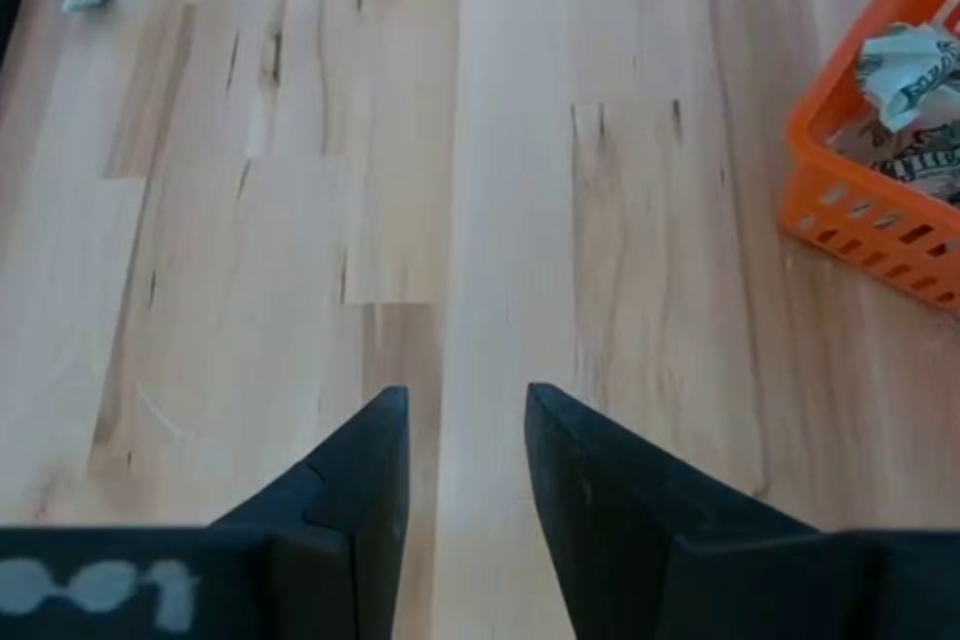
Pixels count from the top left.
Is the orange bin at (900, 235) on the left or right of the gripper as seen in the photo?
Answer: Right.
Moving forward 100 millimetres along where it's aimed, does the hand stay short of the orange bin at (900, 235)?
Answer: No.
